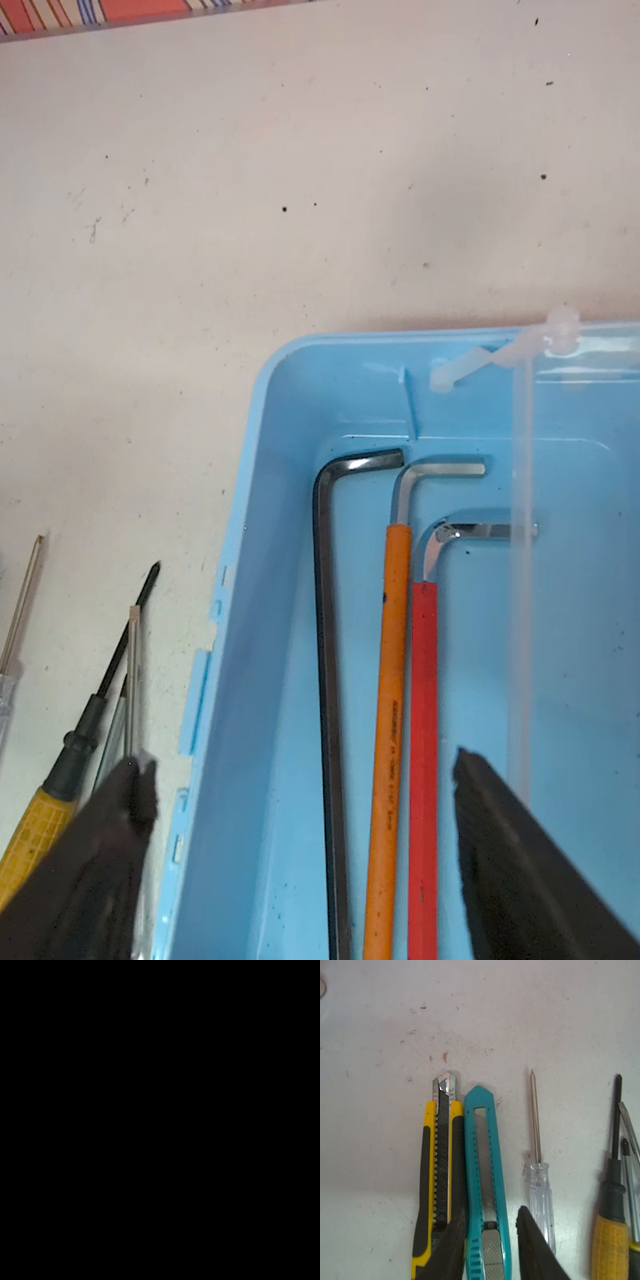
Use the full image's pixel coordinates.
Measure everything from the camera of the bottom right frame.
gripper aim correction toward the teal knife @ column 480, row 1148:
Left: 0.6 cm, up: 0.1 cm
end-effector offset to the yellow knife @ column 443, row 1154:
Left: 3.5 cm, up: 0.1 cm, forward: 5.2 cm
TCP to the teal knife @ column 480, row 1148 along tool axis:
5.9 cm
